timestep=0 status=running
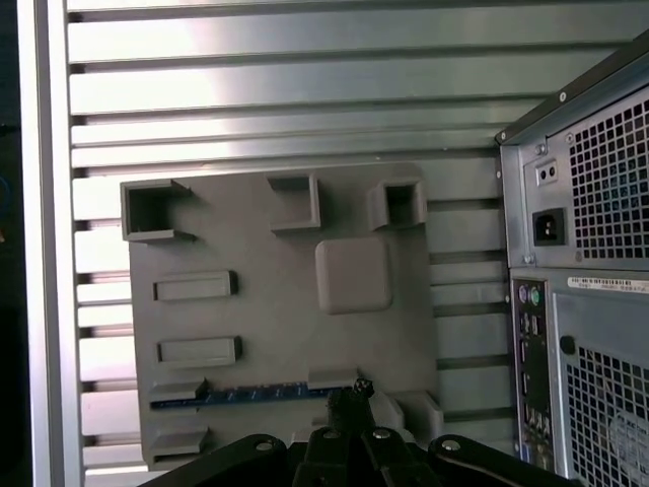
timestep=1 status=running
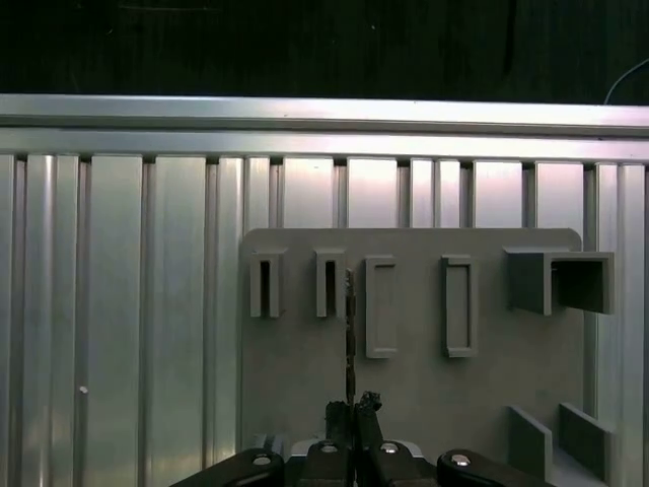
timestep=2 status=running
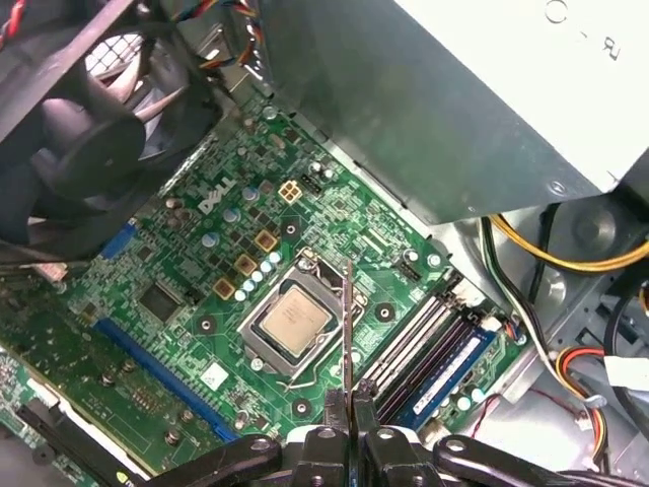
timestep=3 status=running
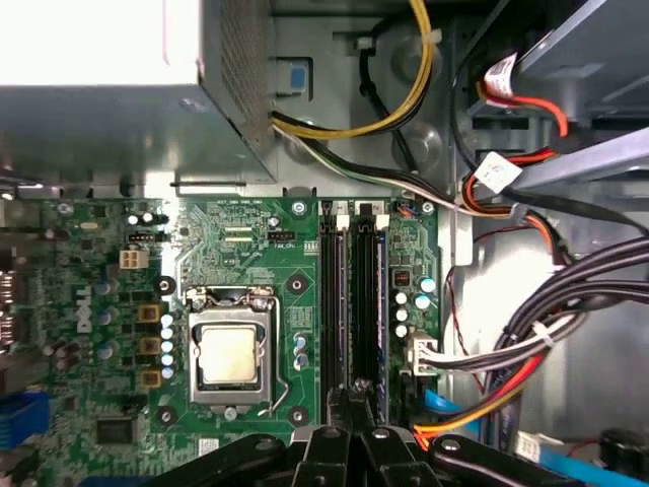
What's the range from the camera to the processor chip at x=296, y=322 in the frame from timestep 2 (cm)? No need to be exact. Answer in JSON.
{"estimate_cm": 23}

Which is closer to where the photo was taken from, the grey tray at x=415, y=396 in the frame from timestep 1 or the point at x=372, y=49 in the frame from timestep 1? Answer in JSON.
{"estimate": "grey tray at x=415, y=396 in the frame from timestep 1"}

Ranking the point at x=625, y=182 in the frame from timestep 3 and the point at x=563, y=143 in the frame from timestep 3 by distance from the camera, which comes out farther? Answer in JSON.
{"estimate": "point at x=625, y=182 in the frame from timestep 3"}

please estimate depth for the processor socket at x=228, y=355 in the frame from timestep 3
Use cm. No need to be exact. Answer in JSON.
{"estimate_cm": 22}

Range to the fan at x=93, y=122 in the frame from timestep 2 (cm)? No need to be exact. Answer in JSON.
{"estimate_cm": 12}

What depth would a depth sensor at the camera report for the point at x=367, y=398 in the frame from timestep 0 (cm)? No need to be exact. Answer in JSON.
{"estimate_cm": 15}

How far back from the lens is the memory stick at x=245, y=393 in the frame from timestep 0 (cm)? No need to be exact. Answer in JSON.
{"estimate_cm": 28}

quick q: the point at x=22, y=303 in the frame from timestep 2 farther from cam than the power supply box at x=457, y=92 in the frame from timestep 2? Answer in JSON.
{"estimate": true}

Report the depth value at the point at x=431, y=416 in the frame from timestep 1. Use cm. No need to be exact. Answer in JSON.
{"estimate_cm": 24}

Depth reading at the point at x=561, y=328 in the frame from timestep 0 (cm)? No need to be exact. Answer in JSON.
{"estimate_cm": 23}

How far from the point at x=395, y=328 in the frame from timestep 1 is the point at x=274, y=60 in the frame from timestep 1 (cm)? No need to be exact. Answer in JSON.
{"estimate_cm": 100}

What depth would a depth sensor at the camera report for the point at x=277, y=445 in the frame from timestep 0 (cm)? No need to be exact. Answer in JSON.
{"estimate_cm": 11}

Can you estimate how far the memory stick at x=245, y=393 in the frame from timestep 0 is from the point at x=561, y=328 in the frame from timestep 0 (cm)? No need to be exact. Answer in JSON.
{"estimate_cm": 21}

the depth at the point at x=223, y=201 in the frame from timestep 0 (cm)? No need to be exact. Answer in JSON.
{"estimate_cm": 29}

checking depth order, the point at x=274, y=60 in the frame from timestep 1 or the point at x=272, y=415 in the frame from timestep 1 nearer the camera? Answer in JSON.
{"estimate": "point at x=272, y=415 in the frame from timestep 1"}

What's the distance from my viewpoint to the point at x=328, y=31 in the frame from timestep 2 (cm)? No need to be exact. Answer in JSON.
{"estimate_cm": 14}

